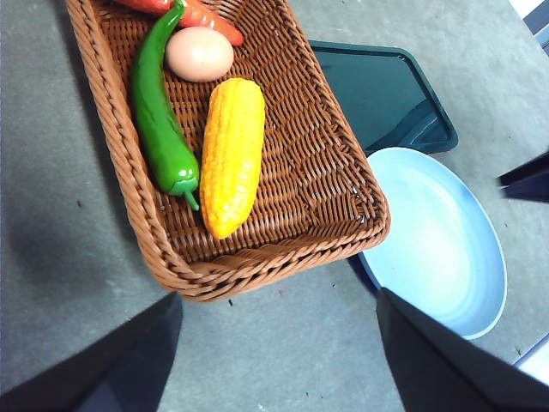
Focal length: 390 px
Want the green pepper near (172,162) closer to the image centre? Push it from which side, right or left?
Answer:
left
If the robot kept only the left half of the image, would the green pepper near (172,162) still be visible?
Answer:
yes
